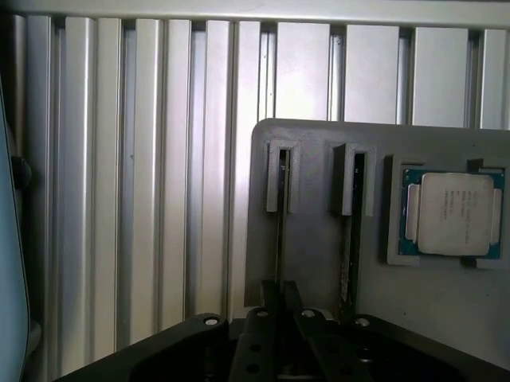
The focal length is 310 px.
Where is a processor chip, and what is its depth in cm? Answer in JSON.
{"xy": [450, 213], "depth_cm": 15.8}
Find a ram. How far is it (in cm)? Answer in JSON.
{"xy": [281, 231], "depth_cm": 17.1}
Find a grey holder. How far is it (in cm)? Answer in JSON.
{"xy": [315, 239], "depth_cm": 17.2}
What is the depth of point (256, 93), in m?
0.179
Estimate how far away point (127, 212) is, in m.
0.183
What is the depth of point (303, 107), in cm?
17.8
